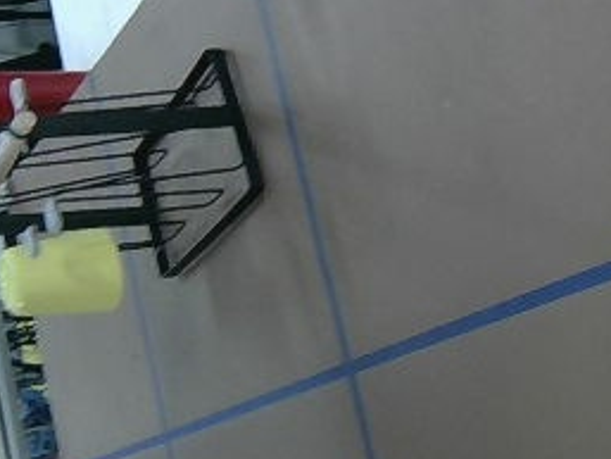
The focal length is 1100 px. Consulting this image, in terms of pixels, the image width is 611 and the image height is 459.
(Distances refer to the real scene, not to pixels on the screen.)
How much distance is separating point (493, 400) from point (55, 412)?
38.11 inches

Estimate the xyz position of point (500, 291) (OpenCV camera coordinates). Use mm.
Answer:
(115, 37, 641)

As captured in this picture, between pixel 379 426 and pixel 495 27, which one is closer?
pixel 495 27

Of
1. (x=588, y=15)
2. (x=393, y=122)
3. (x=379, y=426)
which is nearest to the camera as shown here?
(x=588, y=15)

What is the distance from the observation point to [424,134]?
2.275 ft

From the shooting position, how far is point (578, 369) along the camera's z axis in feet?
1.921

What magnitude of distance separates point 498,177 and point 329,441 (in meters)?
0.308

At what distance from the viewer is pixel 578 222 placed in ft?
1.879

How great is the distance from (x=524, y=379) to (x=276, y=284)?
31.2 cm

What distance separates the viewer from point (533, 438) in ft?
2.061

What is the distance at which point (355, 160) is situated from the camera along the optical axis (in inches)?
30.34

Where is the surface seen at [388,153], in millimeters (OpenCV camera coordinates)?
(55, -51, 732)

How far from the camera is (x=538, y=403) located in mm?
620

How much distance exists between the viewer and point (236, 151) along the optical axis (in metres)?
0.935

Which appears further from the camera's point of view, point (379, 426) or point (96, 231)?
point (96, 231)

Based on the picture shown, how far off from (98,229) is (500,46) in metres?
0.490

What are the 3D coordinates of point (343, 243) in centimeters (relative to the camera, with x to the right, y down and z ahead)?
(2.8, 1.0, 80.0)

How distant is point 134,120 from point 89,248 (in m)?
0.149

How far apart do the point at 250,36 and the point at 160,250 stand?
0.276 metres

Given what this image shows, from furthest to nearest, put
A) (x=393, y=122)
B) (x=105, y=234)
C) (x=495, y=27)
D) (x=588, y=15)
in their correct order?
(x=105, y=234)
(x=393, y=122)
(x=495, y=27)
(x=588, y=15)

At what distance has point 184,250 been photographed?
3.437 ft

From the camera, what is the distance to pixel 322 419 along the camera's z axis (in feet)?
2.810

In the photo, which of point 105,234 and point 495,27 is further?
point 105,234
